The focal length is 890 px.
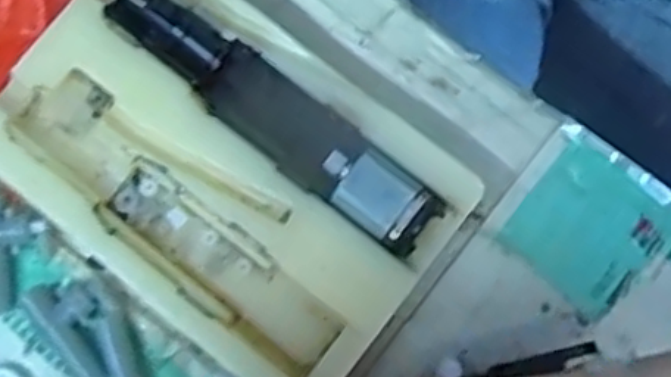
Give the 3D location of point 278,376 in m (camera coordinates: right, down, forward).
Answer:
(-0.017, 0.054, 0.265)

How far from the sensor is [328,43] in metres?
0.294

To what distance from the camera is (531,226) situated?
28.3 cm

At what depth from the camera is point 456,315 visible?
11.07 inches

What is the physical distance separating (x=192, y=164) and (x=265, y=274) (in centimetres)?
4.0

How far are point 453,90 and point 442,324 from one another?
0.075m

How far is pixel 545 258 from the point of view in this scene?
11.09 inches

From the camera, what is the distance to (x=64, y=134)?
0.912 ft

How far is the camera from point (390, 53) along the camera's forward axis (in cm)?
29.4

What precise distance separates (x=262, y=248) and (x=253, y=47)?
0.201 ft

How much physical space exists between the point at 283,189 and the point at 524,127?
0.082 metres

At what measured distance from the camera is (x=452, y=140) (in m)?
0.290

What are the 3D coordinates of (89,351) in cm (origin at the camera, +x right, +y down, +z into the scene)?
(-7.5, 4.9, 27.6)

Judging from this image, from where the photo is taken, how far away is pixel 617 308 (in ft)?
0.918

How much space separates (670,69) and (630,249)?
0.147 metres

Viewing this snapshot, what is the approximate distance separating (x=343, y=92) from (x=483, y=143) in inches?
1.99

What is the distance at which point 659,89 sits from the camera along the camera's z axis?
0.400 metres

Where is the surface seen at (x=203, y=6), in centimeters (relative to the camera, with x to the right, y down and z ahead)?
(-4.1, -5.7, 27.5)
